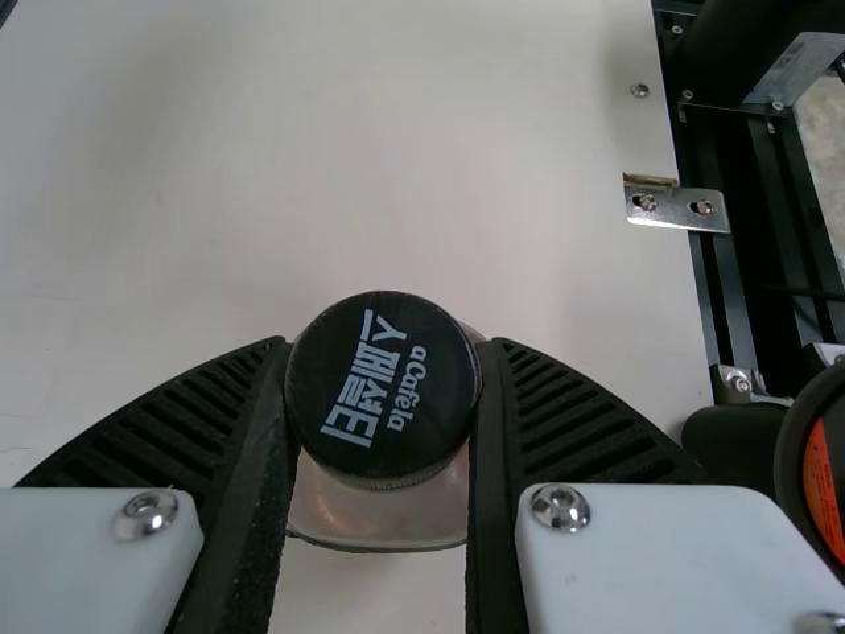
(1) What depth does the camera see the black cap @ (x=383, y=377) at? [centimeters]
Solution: The z-distance from the camera to the black cap @ (x=383, y=377) is 10.7 centimeters.
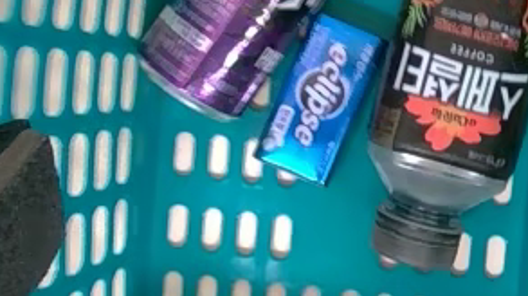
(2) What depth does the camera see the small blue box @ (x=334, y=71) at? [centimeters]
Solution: The z-distance from the camera to the small blue box @ (x=334, y=71) is 33.0 centimeters.
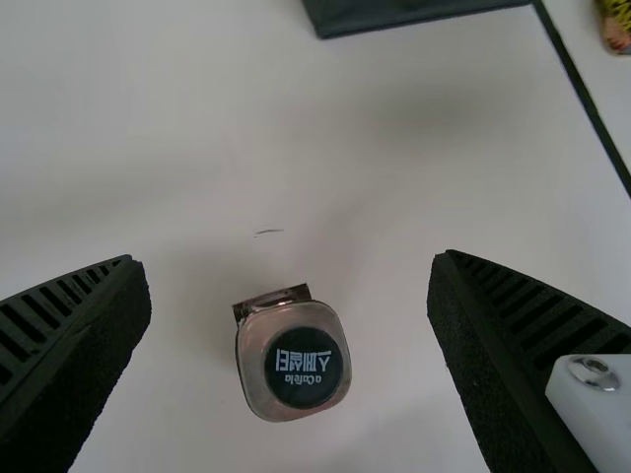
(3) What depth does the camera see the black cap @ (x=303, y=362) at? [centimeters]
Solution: The z-distance from the camera to the black cap @ (x=303, y=362) is 17.9 centimeters.
